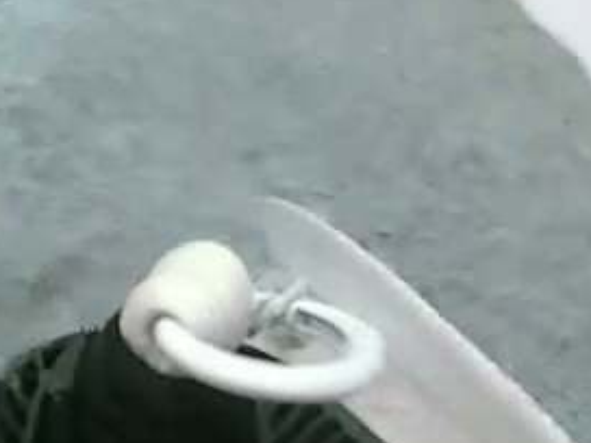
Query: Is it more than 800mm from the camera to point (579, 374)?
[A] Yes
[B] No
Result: [B]
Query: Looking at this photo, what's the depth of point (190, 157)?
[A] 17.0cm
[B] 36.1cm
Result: [B]
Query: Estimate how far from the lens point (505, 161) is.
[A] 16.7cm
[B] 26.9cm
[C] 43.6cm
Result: [C]
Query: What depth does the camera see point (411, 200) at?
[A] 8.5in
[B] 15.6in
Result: [B]
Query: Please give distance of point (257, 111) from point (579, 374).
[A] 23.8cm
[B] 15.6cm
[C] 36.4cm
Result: [B]
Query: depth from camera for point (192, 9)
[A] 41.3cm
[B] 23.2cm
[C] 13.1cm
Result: [A]
